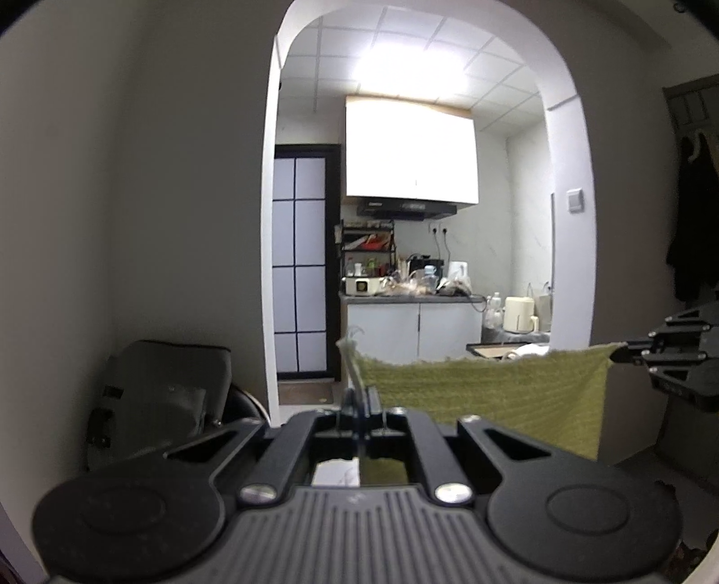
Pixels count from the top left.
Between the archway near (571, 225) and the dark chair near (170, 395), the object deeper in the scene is the archway.
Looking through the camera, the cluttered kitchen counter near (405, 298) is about 218.3 cm away.
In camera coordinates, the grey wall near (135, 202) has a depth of 75.8 cm.
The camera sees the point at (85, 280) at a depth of 65.5 cm.
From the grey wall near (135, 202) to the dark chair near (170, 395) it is 55.9 cm.
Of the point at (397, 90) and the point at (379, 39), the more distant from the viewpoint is the point at (397, 90).
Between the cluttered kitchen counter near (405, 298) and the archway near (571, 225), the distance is 123.4 cm.
